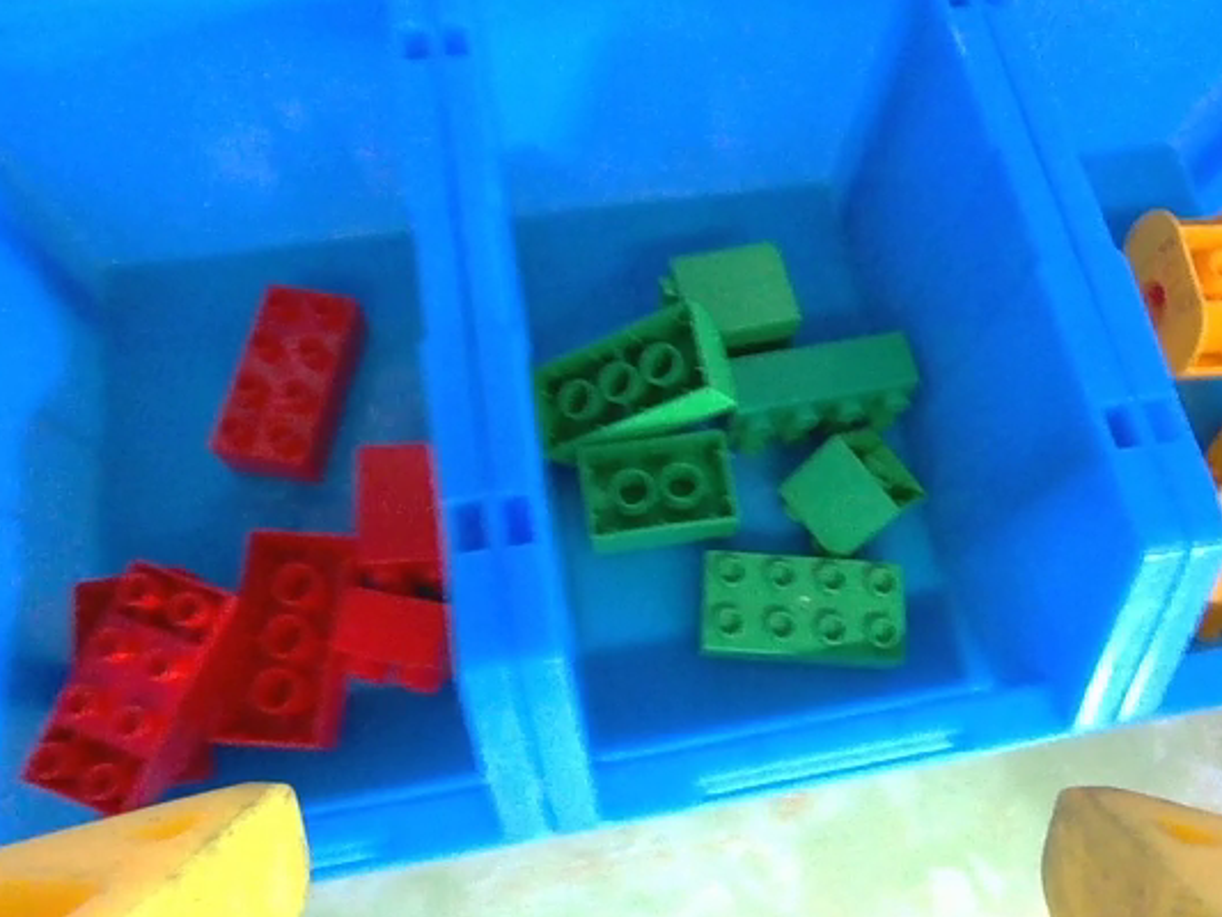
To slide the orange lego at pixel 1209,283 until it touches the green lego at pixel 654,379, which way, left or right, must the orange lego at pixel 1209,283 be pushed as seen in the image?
left

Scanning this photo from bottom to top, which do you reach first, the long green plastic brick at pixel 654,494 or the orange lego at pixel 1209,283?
the long green plastic brick

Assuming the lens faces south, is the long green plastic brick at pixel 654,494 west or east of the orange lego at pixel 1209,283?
east

